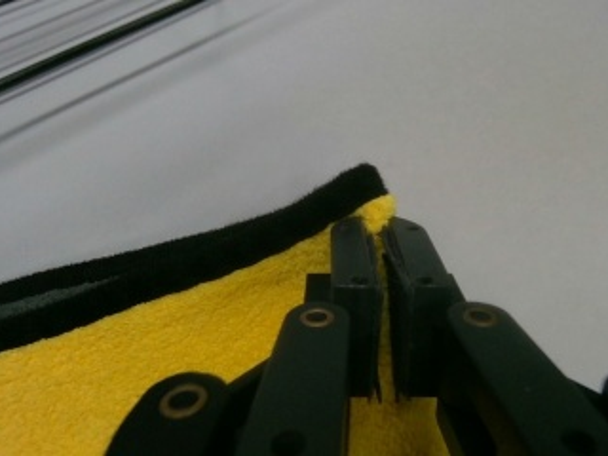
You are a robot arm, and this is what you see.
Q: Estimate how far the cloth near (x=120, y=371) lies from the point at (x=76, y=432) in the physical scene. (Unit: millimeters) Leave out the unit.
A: 17
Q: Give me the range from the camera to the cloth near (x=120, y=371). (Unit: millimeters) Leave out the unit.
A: 114
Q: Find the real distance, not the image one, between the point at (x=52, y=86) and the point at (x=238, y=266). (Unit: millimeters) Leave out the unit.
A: 128
